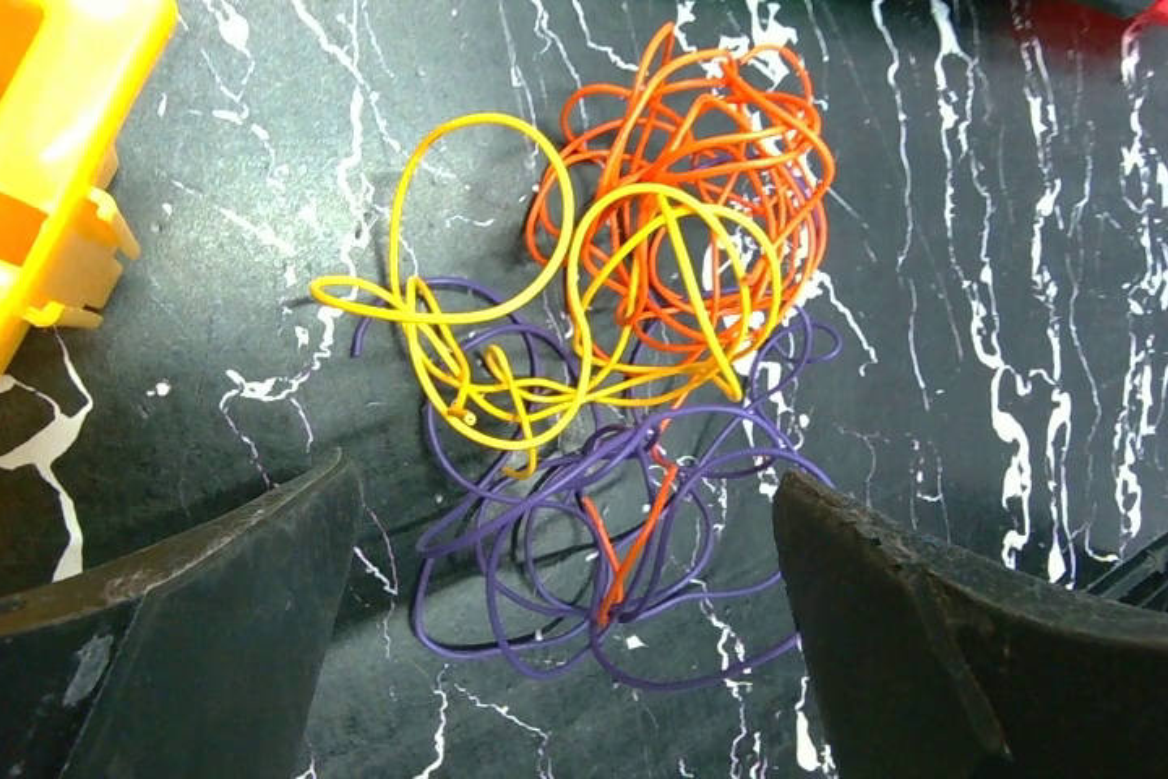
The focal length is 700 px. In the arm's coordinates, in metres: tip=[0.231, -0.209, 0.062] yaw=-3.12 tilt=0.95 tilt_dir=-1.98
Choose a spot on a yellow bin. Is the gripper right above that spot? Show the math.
Yellow bin: pixel (23, 72)
Spot straight below the gripper: (474, 453)
Offset right in the picture ≈ -0.086 m
Offset up in the picture ≈ 0.058 m
Picture right, in the arm's axes = (cos(yaw), sin(yaw)) = (cos(-3.12), sin(-3.12)) = (-1.000, -0.022)
Picture up, in the arm's axes = (-sin(yaw), cos(yaw)) = (0.022, -1.000)
Move = offset right × picture right + offset up × picture up = -0.086 × (-1.000, -0.022) + 0.058 × (0.022, -1.000) = (0.087, -0.056) m
New position = tip + move = (0.231, -0.209) + (0.087, -0.056) = (0.318, -0.265) m
Distance to move = √(0.087² + (-0.056)²) = 0.103 m
Lined up (within 0.02 m)? 0.103 ≥ 0.02, so no
